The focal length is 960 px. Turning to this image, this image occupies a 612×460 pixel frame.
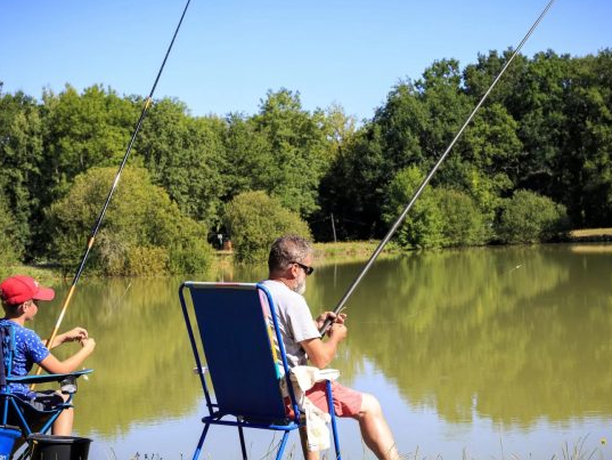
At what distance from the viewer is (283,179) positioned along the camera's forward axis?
4094 centimetres

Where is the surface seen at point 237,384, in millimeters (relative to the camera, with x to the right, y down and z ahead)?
(-276, 621, 3884)

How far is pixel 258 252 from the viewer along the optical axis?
3080 cm

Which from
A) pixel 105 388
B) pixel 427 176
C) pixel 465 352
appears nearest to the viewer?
pixel 427 176

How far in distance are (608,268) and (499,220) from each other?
725 inches

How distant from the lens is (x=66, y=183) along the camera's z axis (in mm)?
34588

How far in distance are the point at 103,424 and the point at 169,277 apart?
61.9 feet

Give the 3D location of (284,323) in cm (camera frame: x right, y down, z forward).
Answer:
(-9, 38, 388)

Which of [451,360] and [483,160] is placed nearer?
[451,360]

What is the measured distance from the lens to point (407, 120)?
43.8 metres

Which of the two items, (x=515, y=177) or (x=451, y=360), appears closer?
(x=451, y=360)

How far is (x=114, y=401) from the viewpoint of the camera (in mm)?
8725

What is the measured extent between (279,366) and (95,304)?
15635mm

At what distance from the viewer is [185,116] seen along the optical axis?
3953 cm

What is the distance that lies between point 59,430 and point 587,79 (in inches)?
1614

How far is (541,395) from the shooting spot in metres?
8.45

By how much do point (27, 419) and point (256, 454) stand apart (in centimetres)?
243

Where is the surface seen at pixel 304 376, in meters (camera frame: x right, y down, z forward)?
(0.00, 0.57, 3.73)

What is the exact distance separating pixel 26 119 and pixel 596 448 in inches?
1307

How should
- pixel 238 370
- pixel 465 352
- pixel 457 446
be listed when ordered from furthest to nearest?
pixel 465 352 → pixel 457 446 → pixel 238 370

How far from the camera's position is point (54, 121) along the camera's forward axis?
36.9 metres

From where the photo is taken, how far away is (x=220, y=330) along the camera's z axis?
12.7 ft
